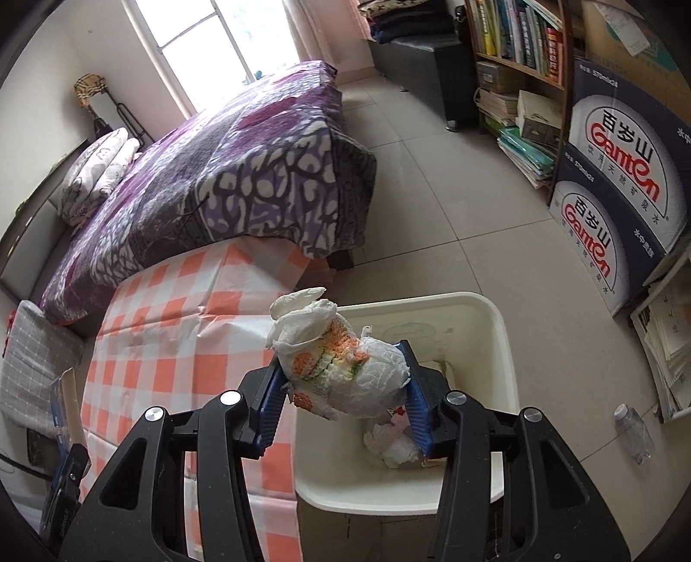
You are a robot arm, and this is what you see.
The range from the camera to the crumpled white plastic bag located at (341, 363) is 3.6 inches.
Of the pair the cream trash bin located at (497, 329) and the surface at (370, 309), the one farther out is the surface at (370, 309).
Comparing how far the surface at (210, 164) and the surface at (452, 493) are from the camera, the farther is the surface at (210, 164).
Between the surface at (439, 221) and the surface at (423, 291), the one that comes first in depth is the surface at (423, 291).
